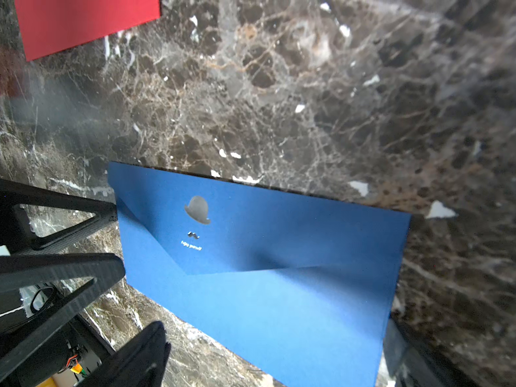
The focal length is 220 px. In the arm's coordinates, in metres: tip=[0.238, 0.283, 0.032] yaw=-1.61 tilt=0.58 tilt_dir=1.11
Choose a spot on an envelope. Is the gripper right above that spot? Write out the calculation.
Envelope: pixel (270, 274)
Where the gripper would land: (300, 297)
Offset right in the image ≈ -0.017 m
Offset up in the image ≈ 0.007 m
Image right, in the arm's axes = (cos(yaw), sin(yaw)) = (cos(-1.61), sin(-1.61)) = (-0.039, -0.999)
Image up, in the arm's axes = (-sin(yaw), cos(yaw)) = (0.999, -0.039)
Move = offset right × image right + offset up × image up = -0.017 × (-0.039, -0.999) + 0.007 × (0.999, -0.039) = (0.008, 0.017) m
Target = tip + move = (0.238, 0.283) + (0.008, 0.017) = (0.246, 0.300) m
Length of the move = √(0.008² + 0.017²) = 0.019 m
Lined up (within 0.02 m)? 0.019 < 0.02, so yes
